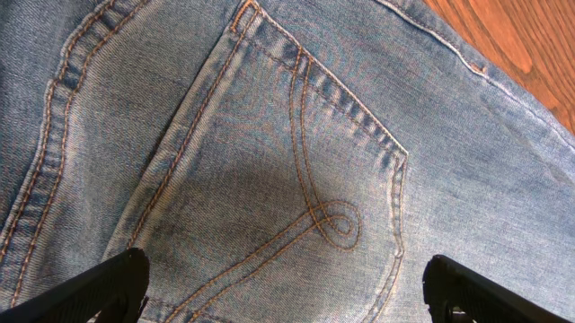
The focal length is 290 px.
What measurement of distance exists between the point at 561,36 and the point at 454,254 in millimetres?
161

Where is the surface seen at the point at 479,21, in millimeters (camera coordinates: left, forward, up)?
(-116, 175, 85)

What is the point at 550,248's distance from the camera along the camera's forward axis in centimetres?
22.3

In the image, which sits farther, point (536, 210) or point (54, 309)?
point (536, 210)

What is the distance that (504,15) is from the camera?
17.8 cm

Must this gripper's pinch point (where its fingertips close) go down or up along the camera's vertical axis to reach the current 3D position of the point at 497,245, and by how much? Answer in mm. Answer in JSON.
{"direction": "down", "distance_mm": 26}

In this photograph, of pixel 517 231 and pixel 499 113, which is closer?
pixel 499 113

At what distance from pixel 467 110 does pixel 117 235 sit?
0.20 meters

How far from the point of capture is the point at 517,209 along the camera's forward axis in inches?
8.14

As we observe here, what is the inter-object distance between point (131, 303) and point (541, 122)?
25.7 centimetres

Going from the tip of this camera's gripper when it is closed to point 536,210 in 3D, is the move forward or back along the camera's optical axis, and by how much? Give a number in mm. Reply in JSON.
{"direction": "forward", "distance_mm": 117}

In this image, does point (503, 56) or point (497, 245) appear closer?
point (503, 56)

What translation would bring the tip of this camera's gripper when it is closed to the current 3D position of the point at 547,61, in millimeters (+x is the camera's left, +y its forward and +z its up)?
(-173, 97, 101)

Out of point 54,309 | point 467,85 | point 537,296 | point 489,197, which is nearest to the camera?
point 54,309

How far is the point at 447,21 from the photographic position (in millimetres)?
170

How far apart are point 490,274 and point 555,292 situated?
2.94 inches

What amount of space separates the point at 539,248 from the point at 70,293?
288 mm

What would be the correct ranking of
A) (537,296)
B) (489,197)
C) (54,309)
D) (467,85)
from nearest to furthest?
(54,309)
(467,85)
(489,197)
(537,296)

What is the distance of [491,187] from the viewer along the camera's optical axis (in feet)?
0.65

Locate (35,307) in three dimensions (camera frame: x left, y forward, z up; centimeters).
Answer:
(5.0, 5.8, -2.9)

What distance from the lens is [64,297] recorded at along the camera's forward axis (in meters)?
0.06

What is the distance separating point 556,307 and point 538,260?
5.2 cm

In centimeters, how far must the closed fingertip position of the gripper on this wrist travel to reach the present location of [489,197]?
17.3

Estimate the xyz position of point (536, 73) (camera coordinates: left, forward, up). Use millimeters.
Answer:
(-165, 192, 59)

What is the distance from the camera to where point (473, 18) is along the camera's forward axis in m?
0.17

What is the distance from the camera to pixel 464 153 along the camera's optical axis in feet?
0.60

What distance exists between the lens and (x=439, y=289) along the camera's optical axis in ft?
0.28
